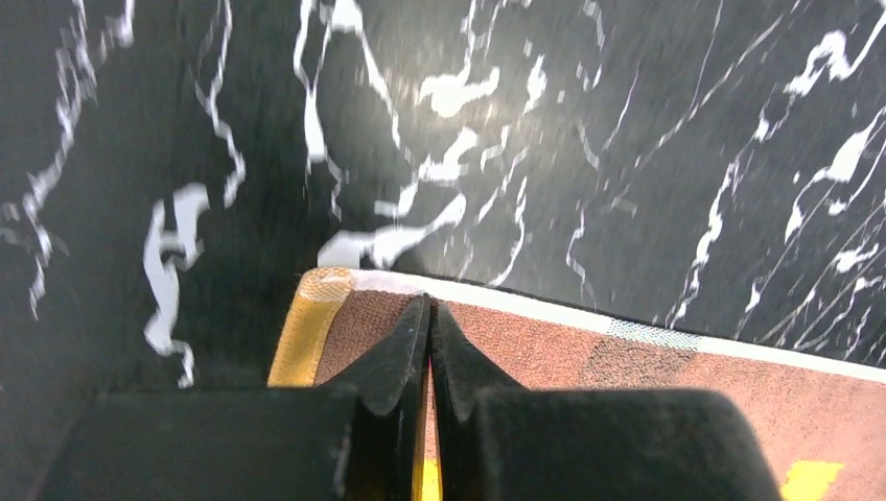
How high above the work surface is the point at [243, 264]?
0.0 cm

